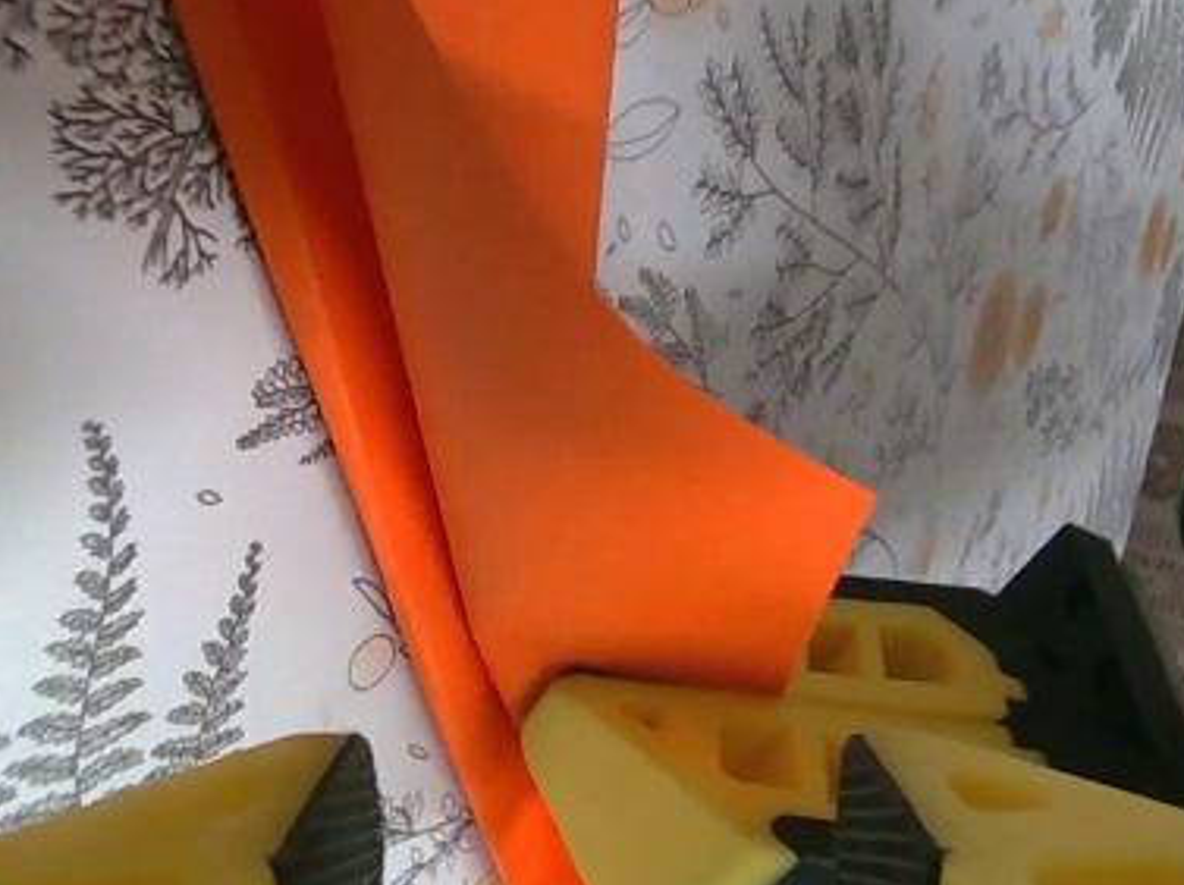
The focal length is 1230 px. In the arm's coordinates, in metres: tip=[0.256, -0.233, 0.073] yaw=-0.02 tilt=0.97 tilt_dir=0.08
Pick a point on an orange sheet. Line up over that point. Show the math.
Orange sheet: pixel (431, 290)
Spot straight below the gripper: (122, 561)
Gap right in the picture ≈ 0.026 m
Gap up in the picture ≈ 0.026 m
Picture right, in the arm's axes = (cos(yaw), sin(yaw)) = (cos(-0.02), sin(-0.02)) = (1.000, -0.020)
Picture up, in the arm's axes = (-sin(yaw), cos(yaw)) = (0.020, 1.000)
Move = gap right · picture right + gap up · picture up = 0.026 · (1.000, -0.020) + 0.026 · (0.020, 1.000) = (0.027, 0.025) m
Target = tip + move = (0.256, -0.233) + (0.027, 0.025) = (0.283, -0.208) m
Length of the move = √(0.027² + 0.025²) = 0.037 m
Lined up before moving (within 0.02 m)? 0.037 ≥ 0.02, so no
